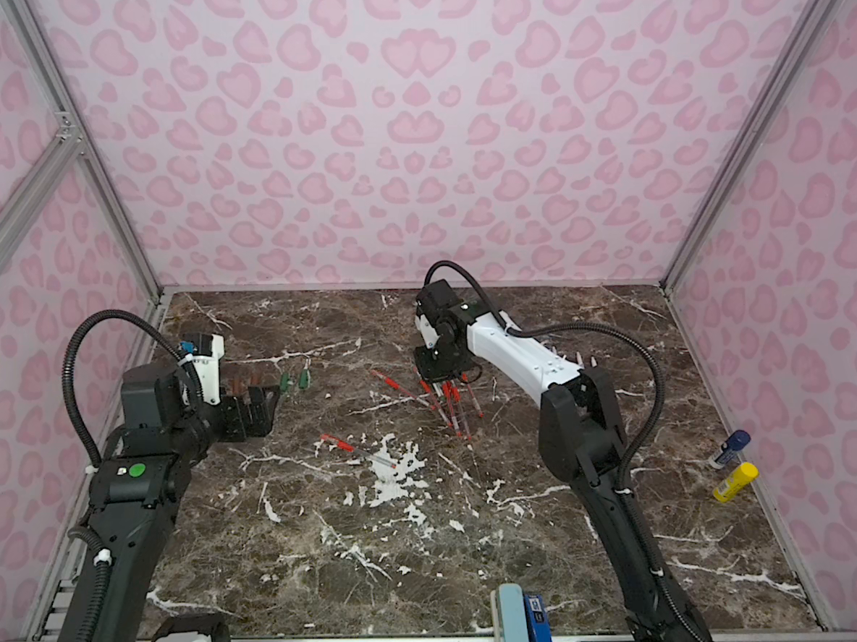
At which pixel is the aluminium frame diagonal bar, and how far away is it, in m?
(48, 173), 0.854 m
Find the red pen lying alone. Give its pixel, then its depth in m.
(326, 437), 0.990 m
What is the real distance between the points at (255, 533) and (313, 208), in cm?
63.3
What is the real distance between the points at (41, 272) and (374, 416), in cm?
61.8
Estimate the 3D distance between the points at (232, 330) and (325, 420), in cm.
31.5
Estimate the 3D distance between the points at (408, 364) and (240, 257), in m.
0.453
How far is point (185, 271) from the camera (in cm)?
123.8
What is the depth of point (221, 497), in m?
0.922
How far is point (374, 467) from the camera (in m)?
0.955
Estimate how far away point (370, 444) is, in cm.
98.0
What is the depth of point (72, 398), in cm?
54.2
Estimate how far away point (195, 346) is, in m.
0.676
